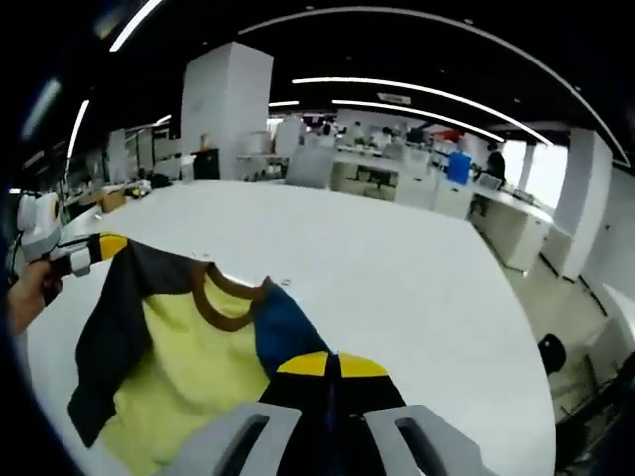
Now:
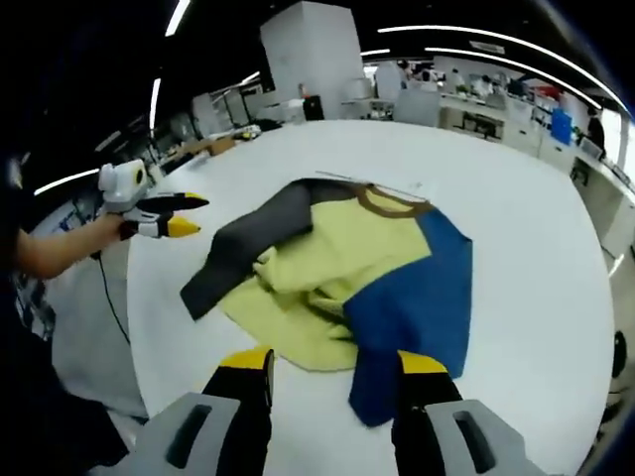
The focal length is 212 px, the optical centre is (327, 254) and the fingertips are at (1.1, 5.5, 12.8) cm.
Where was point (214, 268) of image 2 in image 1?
[85, 392]
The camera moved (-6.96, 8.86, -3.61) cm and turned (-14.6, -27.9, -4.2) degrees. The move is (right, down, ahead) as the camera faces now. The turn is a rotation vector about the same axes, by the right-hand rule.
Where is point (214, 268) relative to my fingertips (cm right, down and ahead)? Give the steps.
Match in image 1: (85, 392)
Lens distortion: too large to triangulate
Depth by eye ≈ 30.3 cm
Right of the camera ≈ -18.1 cm
Down from the camera ≈ 2.2 cm
From the fingertips = (right, down, depth) - fingertips = (-18.1, 2.2, 30.3) - (1.1, 5.5, 12.8) = (-19.2, -3.3, 17.5) cm
Would closing now pinch that exact spot? no
